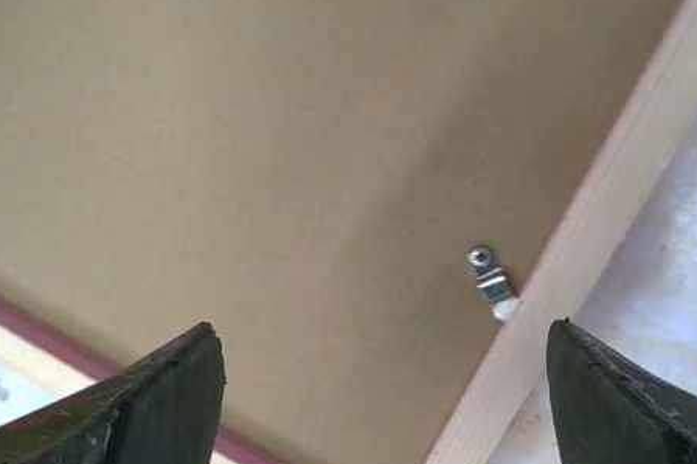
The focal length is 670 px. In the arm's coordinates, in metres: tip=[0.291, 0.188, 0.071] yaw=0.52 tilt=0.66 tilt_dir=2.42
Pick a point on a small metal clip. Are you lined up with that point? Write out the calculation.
Small metal clip: pixel (491, 283)
Where the gripper would land, going straight down: (433, 266)
Offset right in the image ≈ 0.018 m
Offset up in the image ≈ -0.003 m
Image right, in the arm's axes = (cos(yaw), sin(yaw)) = (cos(0.52), sin(0.52)) = (0.868, 0.497)
Image up, in the arm's axes = (-sin(yaw), cos(yaw)) = (-0.497, 0.868)
Move = offset right × image right + offset up × image up = 0.018 × (0.868, 0.497) + (-0.003) × (-0.497, 0.868) = (0.017, 0.006) m
Target = tip + move = (0.291, 0.188) + (0.017, 0.006) = (0.308, 0.194) m
Length of the move = √(0.017² + 0.006²) = 0.018 m
Lined up (within 0.02 m)? 0.018 < 0.02, so yes
